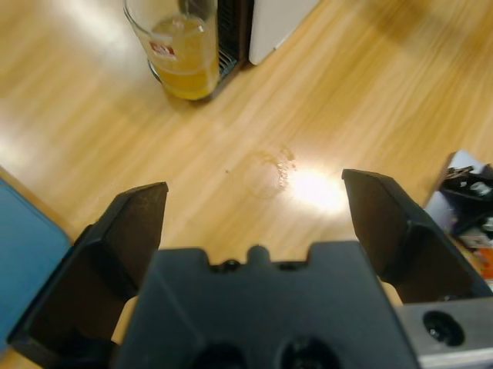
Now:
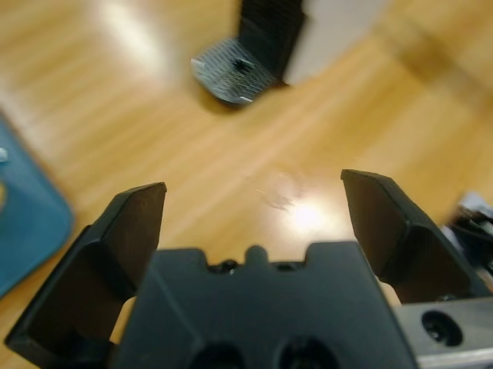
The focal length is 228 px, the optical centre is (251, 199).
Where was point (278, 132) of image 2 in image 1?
[252, 119]
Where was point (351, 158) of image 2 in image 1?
[331, 133]
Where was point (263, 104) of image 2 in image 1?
[231, 89]
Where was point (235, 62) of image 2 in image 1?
hidden
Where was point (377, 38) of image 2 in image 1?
out of view
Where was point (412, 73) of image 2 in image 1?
[383, 29]
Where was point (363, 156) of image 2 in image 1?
[342, 129]
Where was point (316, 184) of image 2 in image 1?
[299, 166]
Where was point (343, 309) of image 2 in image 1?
on the gripper
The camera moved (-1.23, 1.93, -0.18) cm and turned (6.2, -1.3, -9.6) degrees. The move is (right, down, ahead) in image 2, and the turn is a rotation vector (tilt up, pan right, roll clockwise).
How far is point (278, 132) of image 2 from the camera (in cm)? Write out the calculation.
Same point in image 1: (252, 119)
Lens distortion: small
Without the rotation = (252, 119) rotated by (-6.2, 1.3, 9.6) degrees = (268, 147)
Parallax in y = 147 - 132 = 15 px
Pixels from centre = 147 - 199 = -52 px
Depth = (focal length · move down - pixels from centre · move ahead) / parallax = (228 · 1.93 - (-52) · (-0.18)) / 15 = (440.04 - 9.36) / 15 = 430.68 / 15 = 28.7 cm
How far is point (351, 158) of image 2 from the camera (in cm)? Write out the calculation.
Same point in image 1: (331, 133)
Lens distortion: small
Without the rotation = (331, 133) rotated by (-6.2, 1.3, 9.6) degrees = (343, 173)
Parallax in y = 173 - 158 = 15 px
Pixels from centre = 173 - 199 = -26 px
Depth = (focal length · move down - pixels from centre · move ahead) / parallax = (228 · 1.93 - (-26) · (-0.18)) / 15 = (440.04 - 4.68) / 15 = 435.36 / 15 = 29.0 cm
